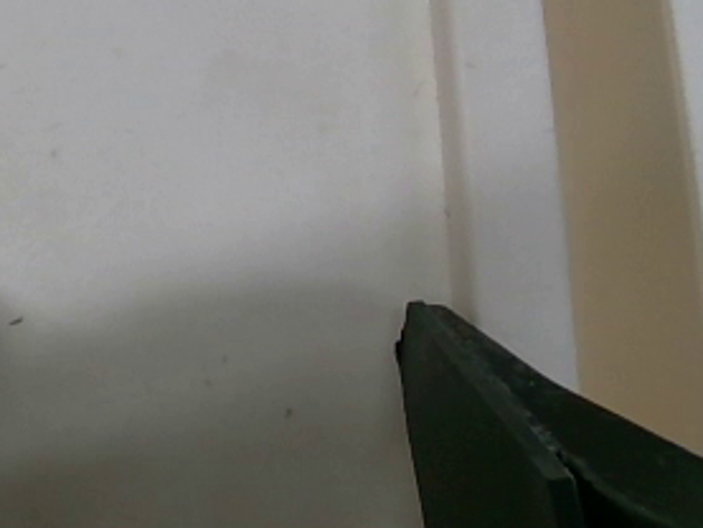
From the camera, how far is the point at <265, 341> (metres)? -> 0.151 metres
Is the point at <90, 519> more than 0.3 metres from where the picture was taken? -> nope
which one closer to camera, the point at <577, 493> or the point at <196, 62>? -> the point at <577, 493>
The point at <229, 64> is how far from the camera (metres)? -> 0.157 metres
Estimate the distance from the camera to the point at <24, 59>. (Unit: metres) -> 0.151 metres
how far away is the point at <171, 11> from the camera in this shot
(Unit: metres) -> 0.156 metres
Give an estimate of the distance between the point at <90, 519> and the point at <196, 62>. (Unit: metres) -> 0.072 metres
